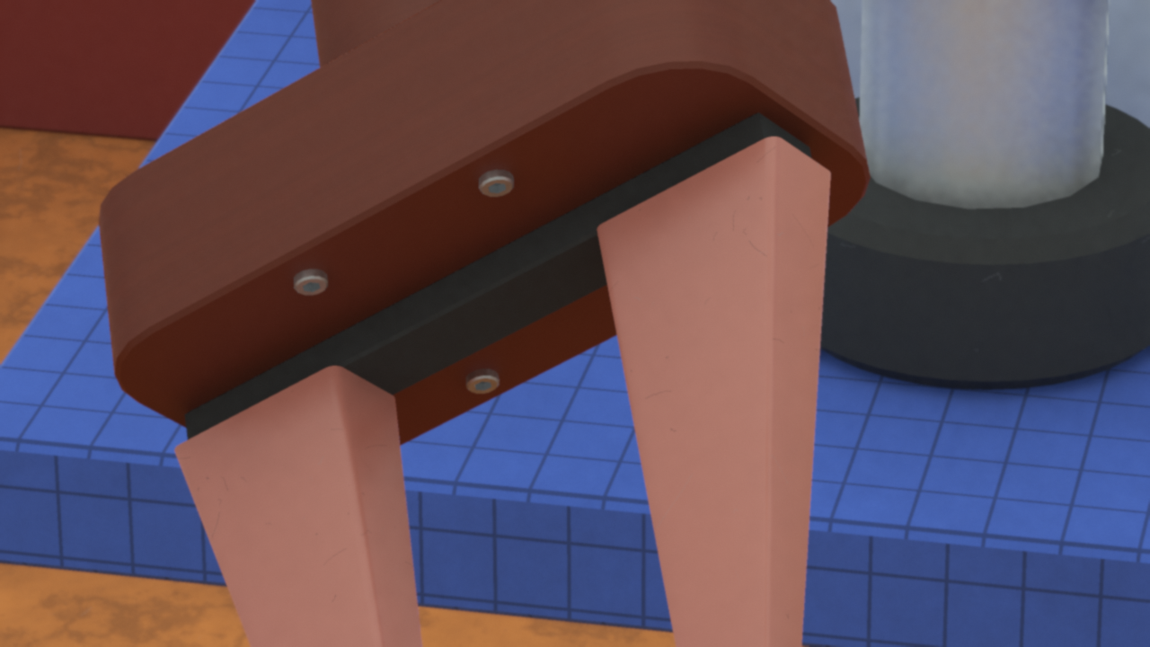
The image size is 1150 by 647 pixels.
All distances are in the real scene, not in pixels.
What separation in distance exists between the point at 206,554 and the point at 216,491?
30.2cm

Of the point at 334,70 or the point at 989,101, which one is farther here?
the point at 989,101

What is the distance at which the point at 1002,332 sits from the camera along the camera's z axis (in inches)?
41.82

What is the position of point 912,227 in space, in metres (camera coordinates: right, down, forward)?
(0.070, -0.020, 1.062)

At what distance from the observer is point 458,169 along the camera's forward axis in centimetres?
72.1

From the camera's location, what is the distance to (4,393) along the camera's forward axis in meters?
1.073

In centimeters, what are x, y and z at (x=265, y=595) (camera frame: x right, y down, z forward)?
(-4.5, 3.9, 74.2)

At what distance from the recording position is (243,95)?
47.69 inches

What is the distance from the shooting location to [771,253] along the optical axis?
70.7 centimetres

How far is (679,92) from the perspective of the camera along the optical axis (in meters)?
0.712

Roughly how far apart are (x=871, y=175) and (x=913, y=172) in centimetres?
1.5

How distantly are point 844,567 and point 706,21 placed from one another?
0.327 meters

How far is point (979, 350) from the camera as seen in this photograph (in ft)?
3.491

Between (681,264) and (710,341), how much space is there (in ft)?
0.045

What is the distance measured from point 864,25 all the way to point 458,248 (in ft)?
1.151

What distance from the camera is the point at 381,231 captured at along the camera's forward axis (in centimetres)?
73.1

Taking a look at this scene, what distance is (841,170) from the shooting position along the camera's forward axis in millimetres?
734

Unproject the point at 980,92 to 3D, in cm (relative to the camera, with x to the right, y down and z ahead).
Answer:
(8.4, -4.8, 105.8)

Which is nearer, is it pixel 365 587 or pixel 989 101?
pixel 365 587

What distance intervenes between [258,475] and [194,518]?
30.4cm
